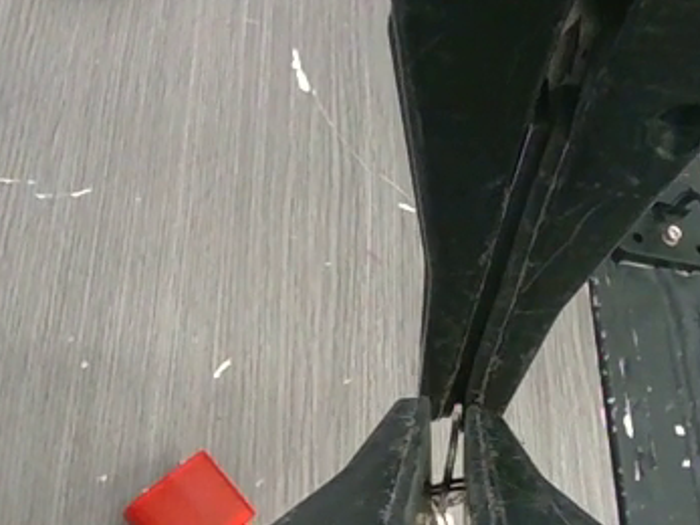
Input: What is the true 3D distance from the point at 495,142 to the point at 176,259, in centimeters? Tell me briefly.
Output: About 28.2 cm apart.
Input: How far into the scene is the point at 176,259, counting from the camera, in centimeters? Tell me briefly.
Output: Somewhere near 37.6 cm.
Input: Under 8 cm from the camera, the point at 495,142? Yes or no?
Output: No.
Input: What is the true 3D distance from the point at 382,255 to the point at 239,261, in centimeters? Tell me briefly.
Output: Just about 6.6 cm.
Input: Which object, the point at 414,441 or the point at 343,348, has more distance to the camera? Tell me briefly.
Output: That's the point at 343,348.
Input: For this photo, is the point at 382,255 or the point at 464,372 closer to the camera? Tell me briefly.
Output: The point at 464,372 is closer to the camera.
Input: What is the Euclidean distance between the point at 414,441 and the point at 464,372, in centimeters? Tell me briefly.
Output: About 2.7 cm apart.
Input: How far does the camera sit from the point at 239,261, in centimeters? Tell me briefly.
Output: It's about 38.3 cm away.
